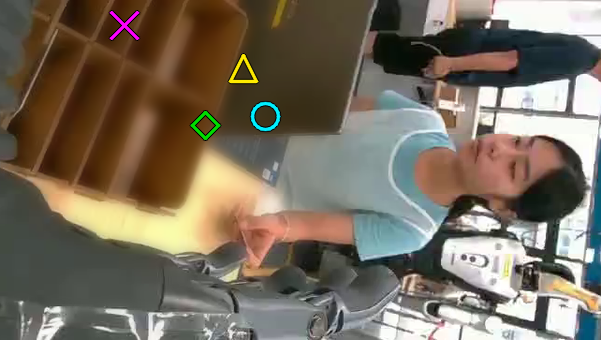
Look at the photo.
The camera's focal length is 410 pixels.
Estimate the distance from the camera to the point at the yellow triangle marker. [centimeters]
50 cm

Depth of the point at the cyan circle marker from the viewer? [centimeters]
43 cm

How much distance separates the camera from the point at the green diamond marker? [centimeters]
35 cm

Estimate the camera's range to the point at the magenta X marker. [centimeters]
31 cm

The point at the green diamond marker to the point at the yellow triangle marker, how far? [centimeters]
17 cm

